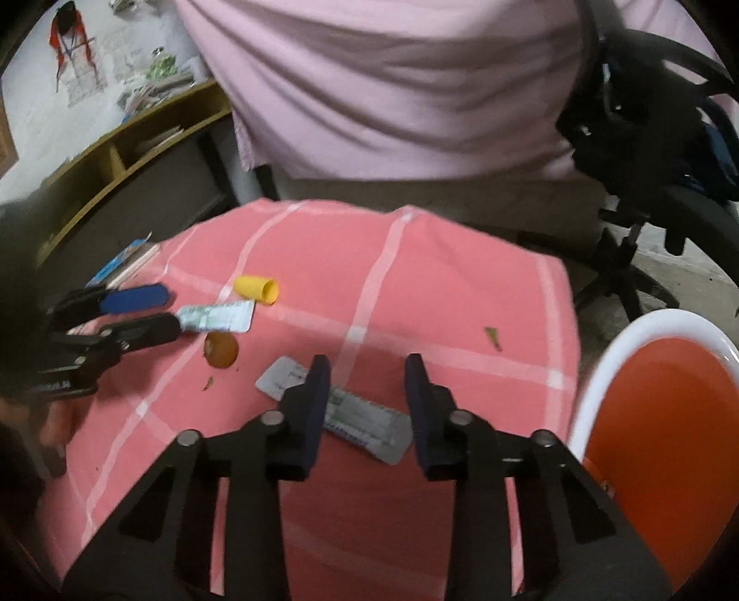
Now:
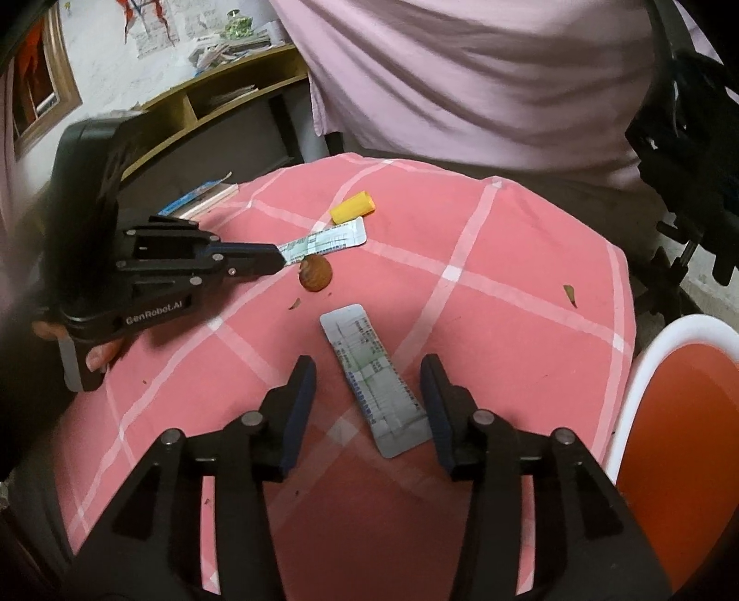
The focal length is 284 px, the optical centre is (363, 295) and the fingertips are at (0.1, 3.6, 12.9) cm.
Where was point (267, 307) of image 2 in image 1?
[184, 389]
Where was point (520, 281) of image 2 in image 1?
[433, 331]
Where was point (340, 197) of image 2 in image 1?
[244, 256]
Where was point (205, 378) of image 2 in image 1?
[143, 465]
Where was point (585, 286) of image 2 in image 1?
[511, 323]
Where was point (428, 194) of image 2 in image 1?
[332, 241]
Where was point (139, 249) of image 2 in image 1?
[60, 326]
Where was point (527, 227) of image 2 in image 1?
[440, 265]
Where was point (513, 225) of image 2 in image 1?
[423, 265]
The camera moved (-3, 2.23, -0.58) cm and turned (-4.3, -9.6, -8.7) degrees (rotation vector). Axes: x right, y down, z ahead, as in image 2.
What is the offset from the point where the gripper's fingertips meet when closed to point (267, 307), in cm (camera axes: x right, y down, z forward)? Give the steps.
Match in image 1: (184, 389)
Lens distortion: too large to triangulate
Estimated depth ≈ 16.1 cm
Right of the camera ≈ -5.7 cm
Down from the camera ≈ 0.7 cm
Offset = (right, down, depth) − fingertips = (-5.7, 0.7, 16.1) − (0.1, 3.6, 12.9) = (-5.8, -2.9, 3.2) cm
Between the fingers? no
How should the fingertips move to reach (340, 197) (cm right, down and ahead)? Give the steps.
Match in image 1: (244, 256)
Lens distortion: too large to triangulate
Estimated depth ≈ 21.4 cm
Right of the camera ≈ -1.8 cm
Down from the camera ≈ -7.7 cm
Offset = (right, down, depth) − fingertips = (-1.8, -7.7, 21.4) − (0.1, 3.6, 12.9) = (-1.9, -11.3, 8.5) cm
Between the fingers? no
